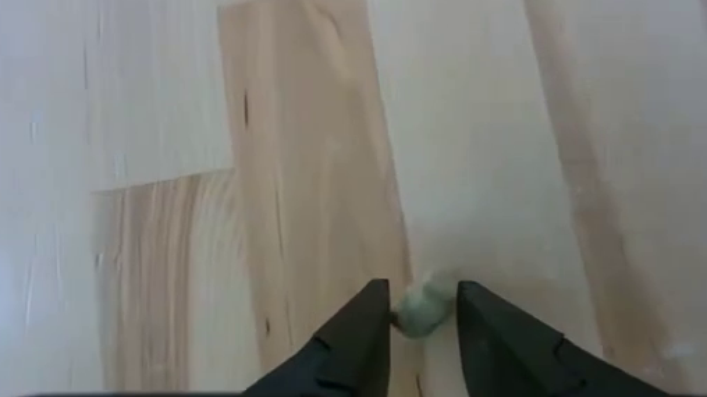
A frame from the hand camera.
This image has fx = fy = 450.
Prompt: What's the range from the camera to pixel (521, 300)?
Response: Roughly 11.1 cm from the viewpoint.

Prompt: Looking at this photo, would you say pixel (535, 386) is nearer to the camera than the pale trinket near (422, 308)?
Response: yes

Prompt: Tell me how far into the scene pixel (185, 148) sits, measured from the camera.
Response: I'd estimate 13.0 cm.

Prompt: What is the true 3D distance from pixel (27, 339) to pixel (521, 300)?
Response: It comes to 13.4 cm.

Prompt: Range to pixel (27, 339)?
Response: Approximately 12.7 cm.

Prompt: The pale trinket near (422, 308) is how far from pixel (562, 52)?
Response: About 7.9 cm, straight-line.

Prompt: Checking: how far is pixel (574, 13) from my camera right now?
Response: Maybe 12.2 cm.

